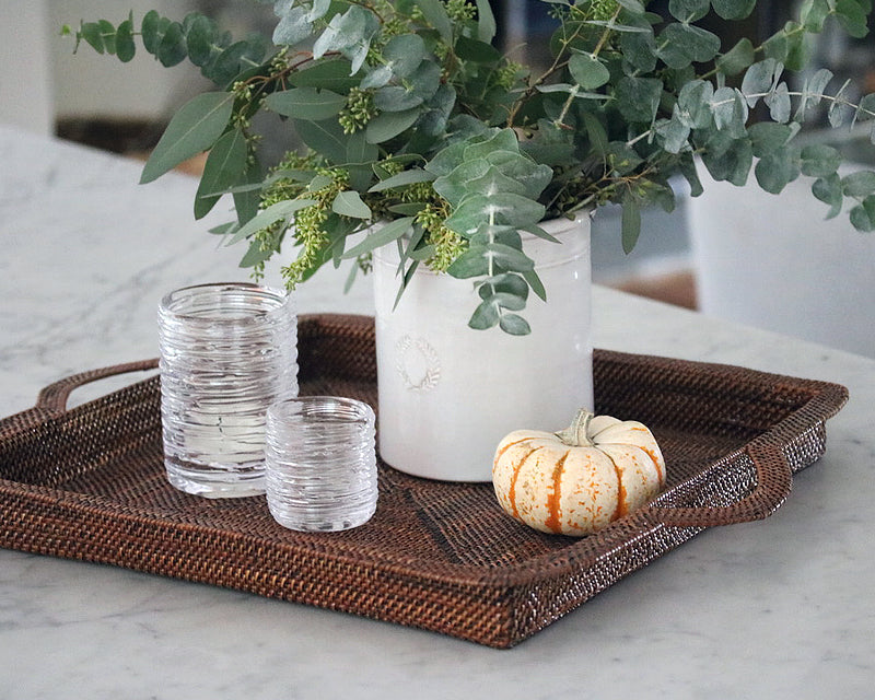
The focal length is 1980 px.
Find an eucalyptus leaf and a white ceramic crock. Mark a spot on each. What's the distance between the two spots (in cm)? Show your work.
Eucalyptus leaf: pixel (189, 132), depth ≈ 125.0 cm
White ceramic crock: pixel (479, 365), depth ≈ 127.9 cm
Difference in the image plane ≈ 23.6 cm
Depth difference = 127.9 - 125.0 = 2.9 cm
Total distance = √(difference in the image plane² + depth difference²) = √(23.6² + 2.9²) = 23.8 cm
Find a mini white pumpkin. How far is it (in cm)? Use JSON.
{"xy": [578, 473], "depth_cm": 119.1}
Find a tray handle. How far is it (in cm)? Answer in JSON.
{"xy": [743, 508], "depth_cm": 115.8}
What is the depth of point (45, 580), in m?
1.19
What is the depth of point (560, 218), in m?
1.26
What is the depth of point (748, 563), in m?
1.20
